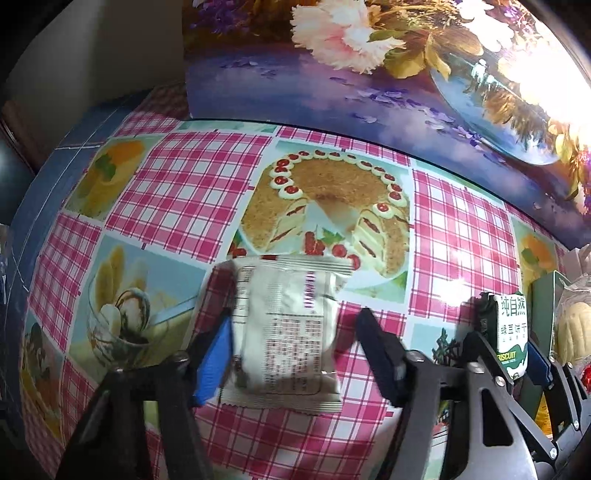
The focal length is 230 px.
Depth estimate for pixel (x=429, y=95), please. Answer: Close to 12.5 cm.
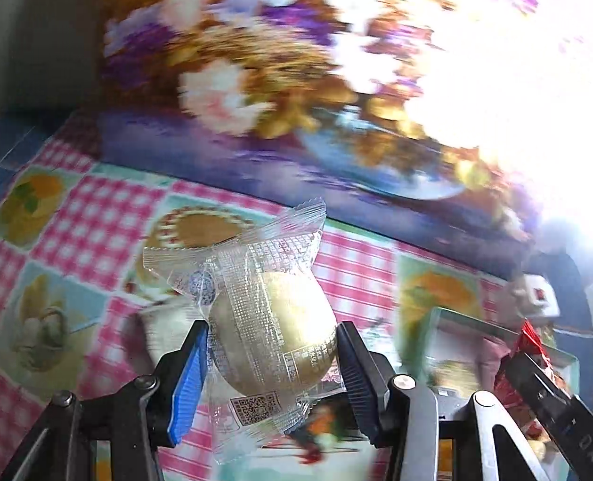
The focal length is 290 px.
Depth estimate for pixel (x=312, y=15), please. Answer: Close to 17.7 cm.
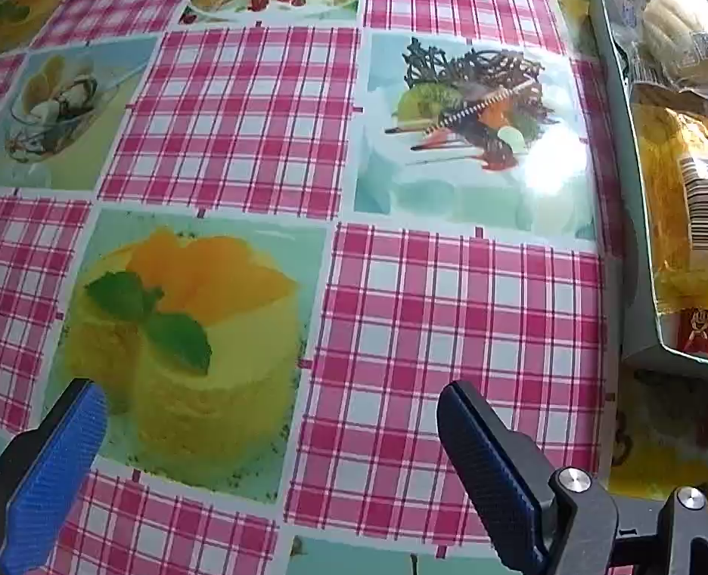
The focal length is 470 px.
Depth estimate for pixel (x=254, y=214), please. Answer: Close to 19.9 cm.
